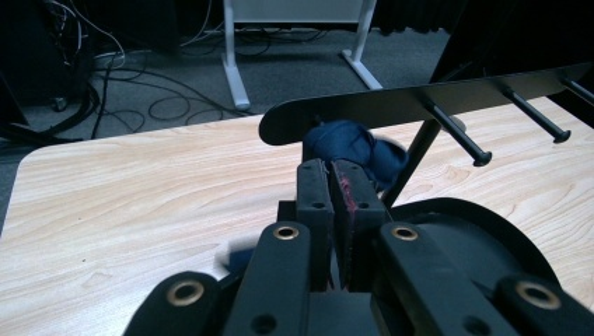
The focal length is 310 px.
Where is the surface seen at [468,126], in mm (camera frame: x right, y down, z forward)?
(263, -64, 465)

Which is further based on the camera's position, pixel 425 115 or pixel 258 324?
pixel 425 115

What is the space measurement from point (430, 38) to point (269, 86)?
141.3 centimetres

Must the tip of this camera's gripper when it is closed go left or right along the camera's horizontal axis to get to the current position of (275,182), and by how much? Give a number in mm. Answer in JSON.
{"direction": "left", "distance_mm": 35}

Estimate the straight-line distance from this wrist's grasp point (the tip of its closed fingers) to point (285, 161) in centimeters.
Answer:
25.9

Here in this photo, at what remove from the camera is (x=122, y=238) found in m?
0.281

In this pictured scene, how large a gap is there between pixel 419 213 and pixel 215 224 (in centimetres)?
21.7

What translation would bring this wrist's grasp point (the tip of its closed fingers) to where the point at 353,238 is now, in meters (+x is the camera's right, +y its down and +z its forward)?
(0.005, 0.011, -0.035)

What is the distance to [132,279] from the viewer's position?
25.9 cm

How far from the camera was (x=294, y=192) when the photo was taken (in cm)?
34.1

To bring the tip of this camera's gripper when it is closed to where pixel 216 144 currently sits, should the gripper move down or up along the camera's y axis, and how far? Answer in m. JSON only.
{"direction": "up", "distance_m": 0.036}

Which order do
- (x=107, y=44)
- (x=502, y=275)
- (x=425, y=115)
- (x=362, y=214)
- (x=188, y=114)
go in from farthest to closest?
1. (x=107, y=44)
2. (x=188, y=114)
3. (x=502, y=275)
4. (x=425, y=115)
5. (x=362, y=214)

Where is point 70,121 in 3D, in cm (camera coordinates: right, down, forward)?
(-90.7, -19.0, 120.8)

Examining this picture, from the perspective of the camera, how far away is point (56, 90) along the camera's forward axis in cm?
121.7

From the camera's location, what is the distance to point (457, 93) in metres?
0.159

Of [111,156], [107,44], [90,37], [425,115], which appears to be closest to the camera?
[425,115]

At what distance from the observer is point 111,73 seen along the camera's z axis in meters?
1.474

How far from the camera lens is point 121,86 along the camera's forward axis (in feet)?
4.661

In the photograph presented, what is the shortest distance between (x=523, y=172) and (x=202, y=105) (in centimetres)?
127.4

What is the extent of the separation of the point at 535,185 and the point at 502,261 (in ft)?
0.491

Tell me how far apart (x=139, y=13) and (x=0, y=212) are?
95.8 cm

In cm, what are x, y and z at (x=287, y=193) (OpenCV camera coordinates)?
(-1.0, 2.8, 33.9)

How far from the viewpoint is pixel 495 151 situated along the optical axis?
432 mm

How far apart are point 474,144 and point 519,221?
0.947ft

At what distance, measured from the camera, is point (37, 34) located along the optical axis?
1067 mm

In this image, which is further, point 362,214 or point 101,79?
point 101,79
